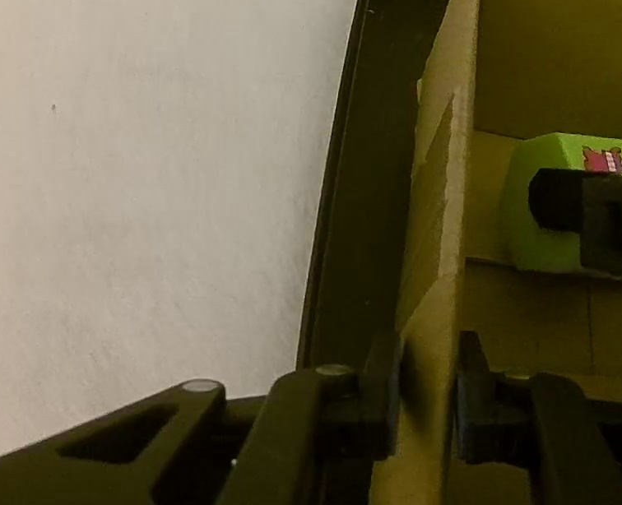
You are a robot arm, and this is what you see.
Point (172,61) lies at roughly 0.286 m from the camera.
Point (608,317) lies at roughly 0.225 m from the camera.
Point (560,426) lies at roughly 0.078 m from the camera.
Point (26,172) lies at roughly 0.255 m from the camera.
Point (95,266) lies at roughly 0.239 m from the camera.
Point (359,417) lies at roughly 0.101 m from the camera.
